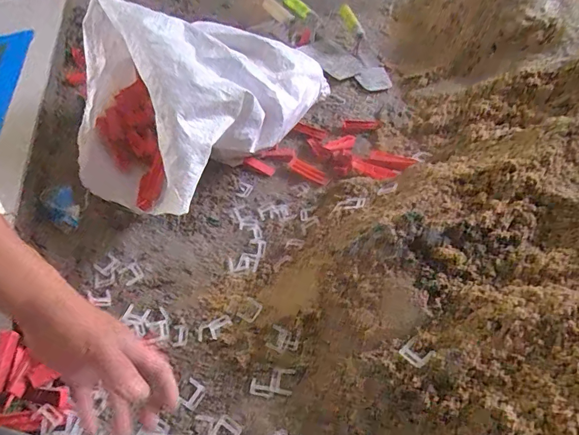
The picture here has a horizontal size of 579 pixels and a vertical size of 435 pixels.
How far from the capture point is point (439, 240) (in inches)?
19.97

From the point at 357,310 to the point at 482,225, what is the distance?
193 millimetres

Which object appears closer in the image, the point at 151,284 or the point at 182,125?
the point at 182,125

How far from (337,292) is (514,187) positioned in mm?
273

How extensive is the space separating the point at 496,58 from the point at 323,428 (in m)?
0.942

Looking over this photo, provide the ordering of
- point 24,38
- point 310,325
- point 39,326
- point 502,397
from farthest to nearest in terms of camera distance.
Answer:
point 24,38 > point 310,325 > point 502,397 > point 39,326

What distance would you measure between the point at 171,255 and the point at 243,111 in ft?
0.843

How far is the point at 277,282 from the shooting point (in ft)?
1.923

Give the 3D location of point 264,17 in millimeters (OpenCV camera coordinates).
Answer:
(-63, -497, 1000)

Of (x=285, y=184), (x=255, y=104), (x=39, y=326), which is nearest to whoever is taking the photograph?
(x=39, y=326)

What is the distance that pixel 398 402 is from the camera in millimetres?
455

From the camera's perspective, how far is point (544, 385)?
0.394m

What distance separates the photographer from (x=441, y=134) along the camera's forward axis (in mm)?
811

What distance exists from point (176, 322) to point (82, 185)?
0.980ft

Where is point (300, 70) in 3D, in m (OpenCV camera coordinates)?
(0.021, -0.280, 0.768)

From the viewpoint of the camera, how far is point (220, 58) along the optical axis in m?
0.632

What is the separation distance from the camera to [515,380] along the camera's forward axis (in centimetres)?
40.7

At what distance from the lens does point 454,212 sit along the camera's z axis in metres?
0.533

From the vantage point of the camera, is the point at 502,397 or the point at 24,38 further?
the point at 24,38

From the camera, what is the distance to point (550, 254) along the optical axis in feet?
1.597

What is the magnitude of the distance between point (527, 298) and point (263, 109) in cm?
45.7

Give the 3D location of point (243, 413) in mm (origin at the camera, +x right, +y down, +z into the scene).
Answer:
(-58, 246, 507)

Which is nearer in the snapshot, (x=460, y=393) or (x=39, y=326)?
(x=39, y=326)
